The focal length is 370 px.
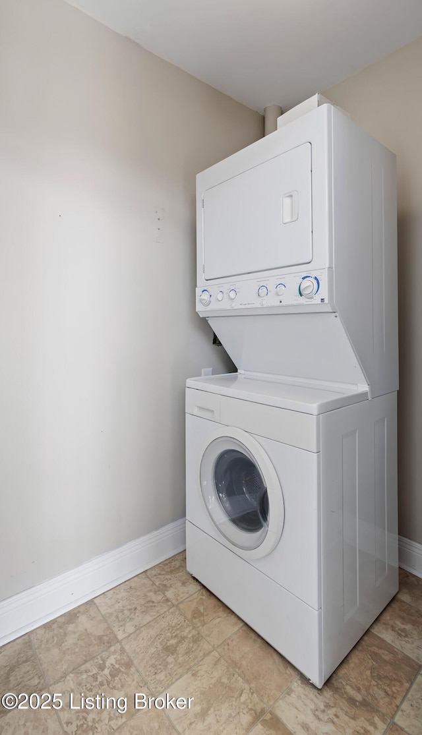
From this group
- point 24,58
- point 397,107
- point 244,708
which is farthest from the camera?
point 397,107

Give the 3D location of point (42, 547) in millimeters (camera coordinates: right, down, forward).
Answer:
(-717, 766, 1569)

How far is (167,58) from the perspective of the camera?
187 cm

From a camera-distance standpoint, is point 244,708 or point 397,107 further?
point 397,107

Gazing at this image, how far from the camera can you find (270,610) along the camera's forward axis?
1.38 metres

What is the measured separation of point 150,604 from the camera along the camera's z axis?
1.65 m

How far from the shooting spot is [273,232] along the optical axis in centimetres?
138

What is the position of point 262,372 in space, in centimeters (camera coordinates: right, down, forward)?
(25, 3, 177)

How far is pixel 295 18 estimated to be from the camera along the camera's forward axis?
1612 millimetres

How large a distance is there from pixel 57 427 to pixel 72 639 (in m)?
0.84

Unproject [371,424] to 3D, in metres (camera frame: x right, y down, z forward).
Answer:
(0.63, 0.22, 1.44)

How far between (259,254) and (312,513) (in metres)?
0.96

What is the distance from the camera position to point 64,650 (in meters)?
1.41

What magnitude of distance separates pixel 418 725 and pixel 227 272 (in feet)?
5.51

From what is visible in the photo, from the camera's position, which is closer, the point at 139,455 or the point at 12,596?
the point at 12,596

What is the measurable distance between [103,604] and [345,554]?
110 cm

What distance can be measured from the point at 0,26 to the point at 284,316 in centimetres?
152

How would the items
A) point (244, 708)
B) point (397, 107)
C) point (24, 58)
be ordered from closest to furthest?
point (244, 708) < point (24, 58) < point (397, 107)

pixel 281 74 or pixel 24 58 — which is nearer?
pixel 24 58

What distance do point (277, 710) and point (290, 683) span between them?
0.10 m

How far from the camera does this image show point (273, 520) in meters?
1.32

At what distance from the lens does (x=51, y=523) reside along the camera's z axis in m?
1.59

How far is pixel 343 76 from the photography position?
200cm
